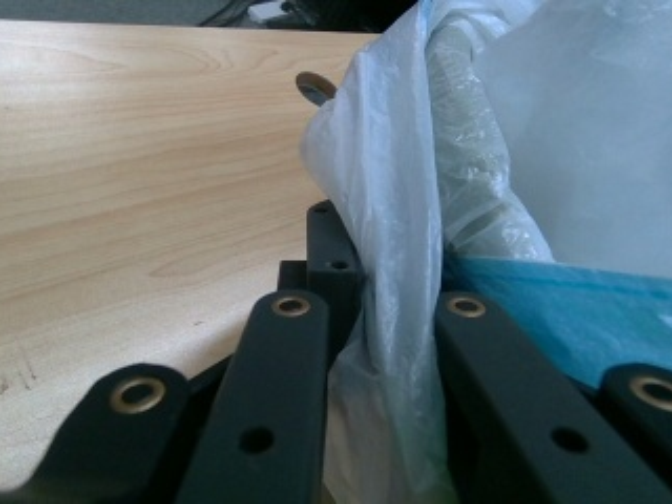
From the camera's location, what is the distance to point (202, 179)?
30.8 cm

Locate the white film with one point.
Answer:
(385, 316)

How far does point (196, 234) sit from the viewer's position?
283 mm

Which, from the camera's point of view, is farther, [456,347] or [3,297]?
[3,297]

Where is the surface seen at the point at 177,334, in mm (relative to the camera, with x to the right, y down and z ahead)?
(-86, 45, 244)

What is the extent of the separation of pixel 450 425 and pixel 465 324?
1.6cm

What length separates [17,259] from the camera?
0.224 meters

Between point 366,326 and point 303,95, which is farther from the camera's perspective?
point 303,95

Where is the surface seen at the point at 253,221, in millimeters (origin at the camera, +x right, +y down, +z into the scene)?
(-57, -21, 310)

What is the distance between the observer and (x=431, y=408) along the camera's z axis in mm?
75

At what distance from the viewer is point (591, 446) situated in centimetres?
5.1

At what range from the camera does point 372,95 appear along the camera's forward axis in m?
0.101

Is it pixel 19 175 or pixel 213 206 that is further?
pixel 213 206

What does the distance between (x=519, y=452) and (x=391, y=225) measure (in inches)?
1.93

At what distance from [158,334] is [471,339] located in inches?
8.09

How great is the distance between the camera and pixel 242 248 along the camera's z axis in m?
0.294

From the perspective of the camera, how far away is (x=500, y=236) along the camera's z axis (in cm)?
10.0

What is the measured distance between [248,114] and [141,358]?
0.218m
